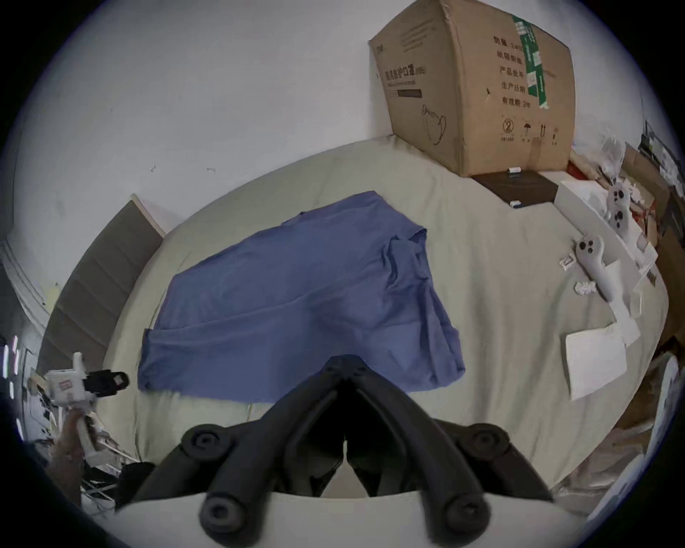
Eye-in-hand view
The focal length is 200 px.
Of the spot at pixel x=412, y=194 and the spot at pixel x=323, y=117, the lower depth value goes to the spot at pixel x=412, y=194.
The scene depth at the spot at pixel x=410, y=263 is 28 cm.
Weighing the spot at pixel x=449, y=256 against the spot at pixel x=340, y=111 for camera distance, the nearer is the spot at pixel x=449, y=256.
The camera's distance to the spot at pixel x=202, y=255 comes out to 52 cm.
